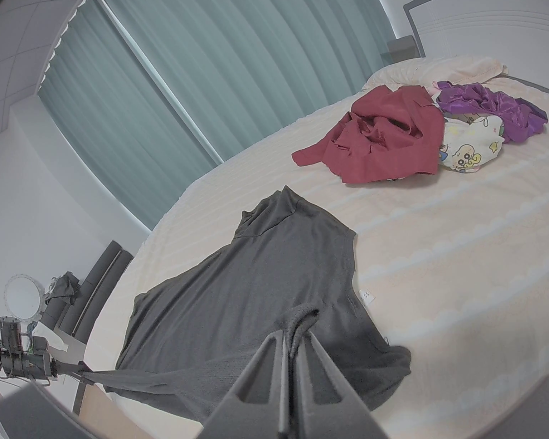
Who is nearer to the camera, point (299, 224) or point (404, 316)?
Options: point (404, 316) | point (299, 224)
point (404, 316)
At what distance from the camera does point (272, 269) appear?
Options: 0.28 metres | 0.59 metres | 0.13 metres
0.28 metres
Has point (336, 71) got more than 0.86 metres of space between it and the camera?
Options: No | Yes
Yes
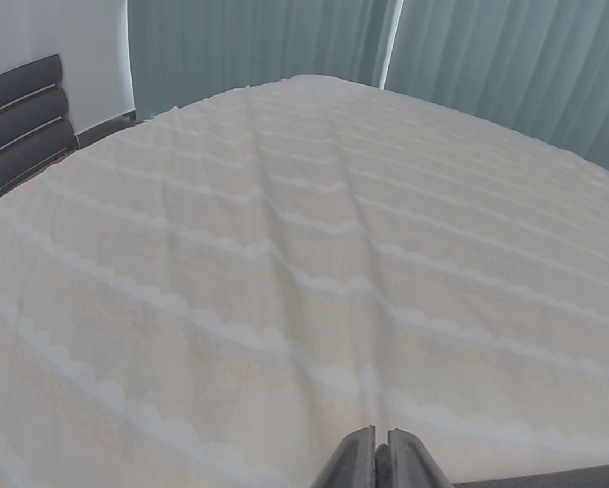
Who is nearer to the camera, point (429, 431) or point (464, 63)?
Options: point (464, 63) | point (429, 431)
point (429, 431)
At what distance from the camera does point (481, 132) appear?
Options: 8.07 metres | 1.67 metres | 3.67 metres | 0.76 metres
0.76 metres
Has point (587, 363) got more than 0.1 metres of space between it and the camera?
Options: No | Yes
Yes
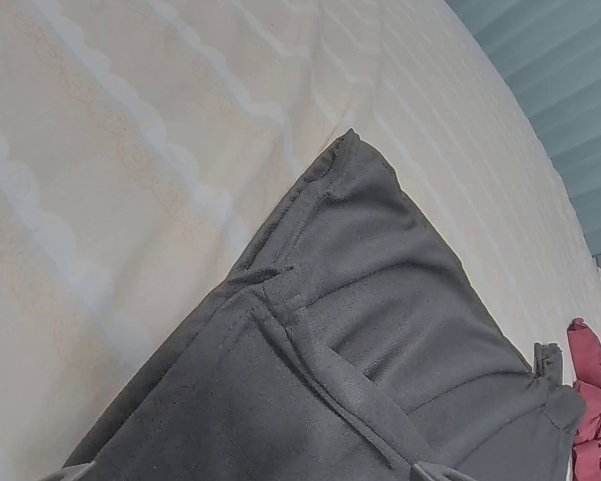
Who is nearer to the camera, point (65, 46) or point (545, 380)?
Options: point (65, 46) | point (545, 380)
point (65, 46)
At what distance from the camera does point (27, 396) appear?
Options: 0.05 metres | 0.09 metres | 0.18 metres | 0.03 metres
0.09 metres
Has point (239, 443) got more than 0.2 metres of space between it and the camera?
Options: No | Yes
No
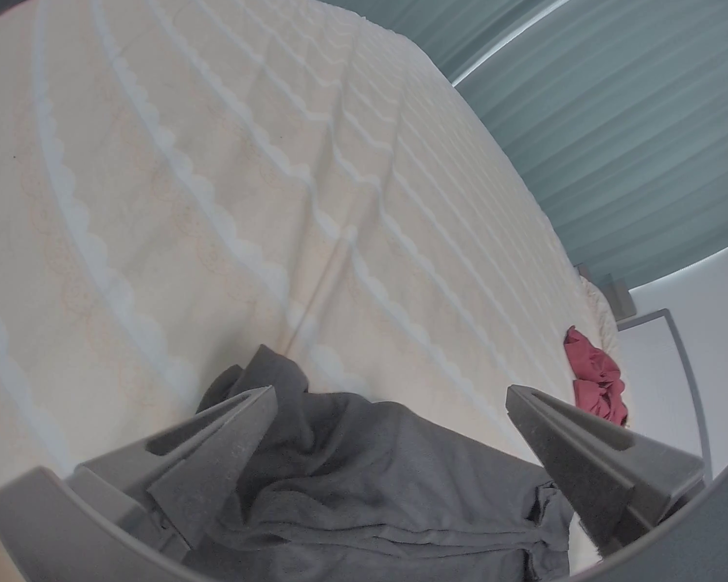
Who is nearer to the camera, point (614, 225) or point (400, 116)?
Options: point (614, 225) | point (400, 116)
point (400, 116)
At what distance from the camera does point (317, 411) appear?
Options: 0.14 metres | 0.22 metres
0.14 metres
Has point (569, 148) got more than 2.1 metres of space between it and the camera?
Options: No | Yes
No
